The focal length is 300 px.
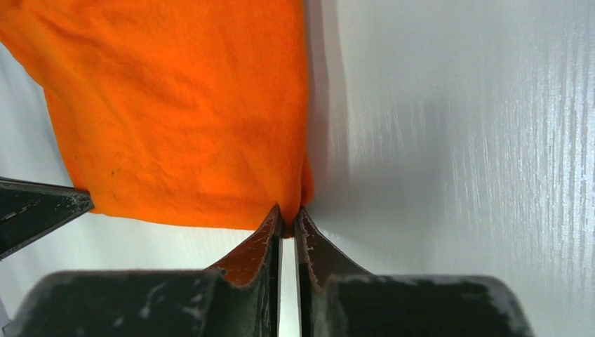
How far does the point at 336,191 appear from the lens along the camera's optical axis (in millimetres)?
136

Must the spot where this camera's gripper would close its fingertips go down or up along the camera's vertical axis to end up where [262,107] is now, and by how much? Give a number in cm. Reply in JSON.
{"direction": "up", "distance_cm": 4.8}

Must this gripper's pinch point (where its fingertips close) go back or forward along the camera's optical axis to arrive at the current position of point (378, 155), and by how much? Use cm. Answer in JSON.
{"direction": "back", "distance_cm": 2.7}

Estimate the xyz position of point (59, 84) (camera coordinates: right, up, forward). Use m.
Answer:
(-0.170, 0.061, 0.214)

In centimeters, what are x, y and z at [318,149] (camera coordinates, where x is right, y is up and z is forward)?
(0.9, 0.9, 13.5)

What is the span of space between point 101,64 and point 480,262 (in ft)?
0.718

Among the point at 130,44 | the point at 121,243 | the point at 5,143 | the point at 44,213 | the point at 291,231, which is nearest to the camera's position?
the point at 291,231

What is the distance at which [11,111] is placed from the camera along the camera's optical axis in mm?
291

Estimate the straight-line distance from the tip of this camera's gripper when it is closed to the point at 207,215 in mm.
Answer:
51

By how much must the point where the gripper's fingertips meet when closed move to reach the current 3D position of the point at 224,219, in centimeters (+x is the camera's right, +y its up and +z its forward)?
(-3.6, -0.6, 1.6)

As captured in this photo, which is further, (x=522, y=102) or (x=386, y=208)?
(x=386, y=208)

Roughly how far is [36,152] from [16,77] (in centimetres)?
6.8

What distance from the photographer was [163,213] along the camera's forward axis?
18.9 cm

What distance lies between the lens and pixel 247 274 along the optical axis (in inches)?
2.79

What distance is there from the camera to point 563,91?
0.292 feet

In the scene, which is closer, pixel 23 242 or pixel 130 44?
pixel 130 44

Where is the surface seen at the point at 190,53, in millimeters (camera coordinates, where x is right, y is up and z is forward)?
(-51, 56, 143)

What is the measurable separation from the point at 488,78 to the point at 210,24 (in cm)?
11.2

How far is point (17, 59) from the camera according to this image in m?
0.227

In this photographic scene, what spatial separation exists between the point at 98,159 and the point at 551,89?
252 mm

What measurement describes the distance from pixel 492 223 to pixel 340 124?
67mm

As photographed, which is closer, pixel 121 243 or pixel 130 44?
pixel 130 44

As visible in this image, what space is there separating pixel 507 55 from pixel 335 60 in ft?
0.189

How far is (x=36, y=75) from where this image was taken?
224 millimetres

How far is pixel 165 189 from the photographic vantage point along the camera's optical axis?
18.1 centimetres

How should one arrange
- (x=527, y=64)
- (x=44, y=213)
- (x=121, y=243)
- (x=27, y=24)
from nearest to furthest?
(x=527, y=64) → (x=27, y=24) → (x=44, y=213) → (x=121, y=243)

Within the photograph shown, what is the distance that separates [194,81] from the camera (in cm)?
14.7
